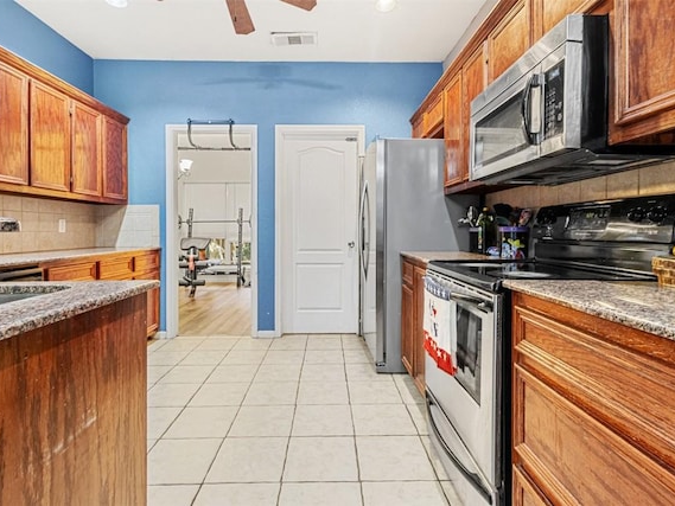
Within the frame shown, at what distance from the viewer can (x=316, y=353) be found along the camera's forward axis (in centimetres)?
364

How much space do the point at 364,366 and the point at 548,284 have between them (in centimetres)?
221

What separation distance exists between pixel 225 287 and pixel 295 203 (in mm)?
4117

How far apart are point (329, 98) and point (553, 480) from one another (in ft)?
12.5

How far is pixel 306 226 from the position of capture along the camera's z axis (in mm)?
4294

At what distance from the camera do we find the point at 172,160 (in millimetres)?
4171

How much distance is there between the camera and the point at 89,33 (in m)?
3.61

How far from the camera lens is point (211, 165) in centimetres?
877

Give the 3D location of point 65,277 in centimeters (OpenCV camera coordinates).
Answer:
(-181, 17, 274)

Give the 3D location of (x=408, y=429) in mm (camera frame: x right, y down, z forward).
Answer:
(379, 944, 2255)

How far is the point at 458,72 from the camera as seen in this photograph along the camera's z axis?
288cm

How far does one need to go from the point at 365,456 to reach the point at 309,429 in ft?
1.29

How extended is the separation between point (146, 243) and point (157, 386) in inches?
70.5

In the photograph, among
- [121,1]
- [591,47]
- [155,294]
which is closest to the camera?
[591,47]

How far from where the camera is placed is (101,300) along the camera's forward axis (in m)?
1.01

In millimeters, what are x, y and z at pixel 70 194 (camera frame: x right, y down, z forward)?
(-2162, -471, 3342)

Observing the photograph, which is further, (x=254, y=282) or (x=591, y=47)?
(x=254, y=282)

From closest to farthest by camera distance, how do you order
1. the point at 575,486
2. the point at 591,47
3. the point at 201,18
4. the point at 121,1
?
the point at 575,486, the point at 591,47, the point at 121,1, the point at 201,18

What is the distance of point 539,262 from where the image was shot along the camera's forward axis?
2.27 meters

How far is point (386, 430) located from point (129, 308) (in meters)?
1.55

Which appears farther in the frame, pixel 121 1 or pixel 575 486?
pixel 121 1

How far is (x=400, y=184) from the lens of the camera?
3.14 meters

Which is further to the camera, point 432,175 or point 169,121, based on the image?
point 169,121
